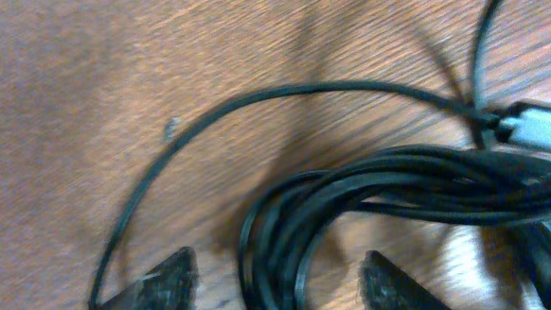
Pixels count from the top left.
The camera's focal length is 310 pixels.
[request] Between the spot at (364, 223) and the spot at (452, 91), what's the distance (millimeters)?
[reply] 57
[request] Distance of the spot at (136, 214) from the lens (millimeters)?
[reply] 116
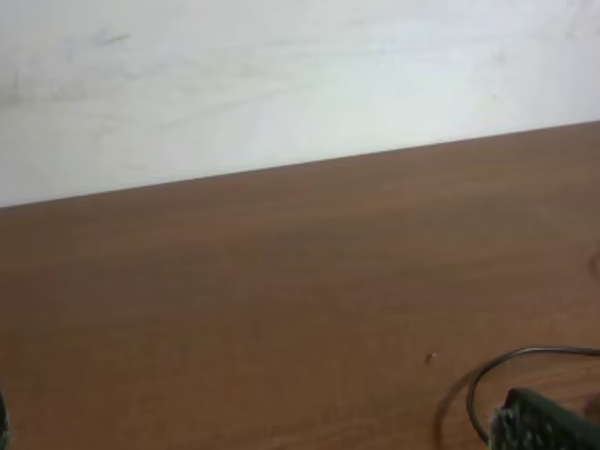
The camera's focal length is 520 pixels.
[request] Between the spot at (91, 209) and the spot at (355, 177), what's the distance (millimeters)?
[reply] 300
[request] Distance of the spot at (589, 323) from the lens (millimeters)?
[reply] 370
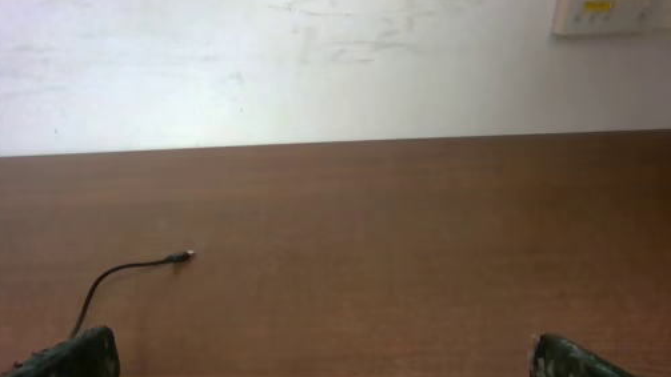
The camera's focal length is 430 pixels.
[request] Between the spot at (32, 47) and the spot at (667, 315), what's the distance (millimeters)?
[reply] 728
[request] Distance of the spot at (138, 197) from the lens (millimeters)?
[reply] 500
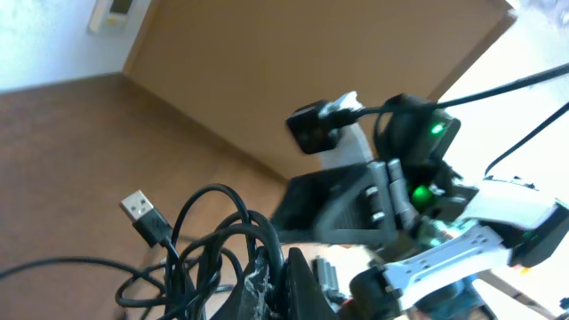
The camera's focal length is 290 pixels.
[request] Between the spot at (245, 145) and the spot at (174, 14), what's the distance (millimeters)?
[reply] 447
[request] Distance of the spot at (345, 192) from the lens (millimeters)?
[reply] 214
